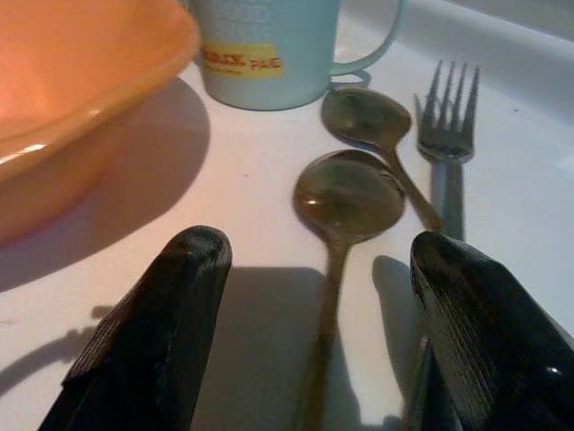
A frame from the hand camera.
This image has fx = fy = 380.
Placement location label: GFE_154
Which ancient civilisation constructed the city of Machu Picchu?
The Inca civilisation

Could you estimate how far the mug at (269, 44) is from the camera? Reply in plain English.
From where the picture was taken, the mug at (269, 44) is about 0.172 m away.

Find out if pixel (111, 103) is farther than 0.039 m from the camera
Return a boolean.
true

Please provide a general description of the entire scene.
Two dark gripper fingers extend over a white surface on which two metal spoons and a fork are lying. A light blue-green mug stands at the back, and part of an orange bowl-like container is visible on the left. The lighting casts distinct shadows across the surface.

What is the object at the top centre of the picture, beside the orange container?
A light blue-green mug

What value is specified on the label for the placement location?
The specified placement location is GFE_154.

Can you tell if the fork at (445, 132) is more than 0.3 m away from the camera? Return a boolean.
false

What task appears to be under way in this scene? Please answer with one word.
Grasping

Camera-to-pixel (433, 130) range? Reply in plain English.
From the lens, pixel (433, 130) is about 0.179 m away.

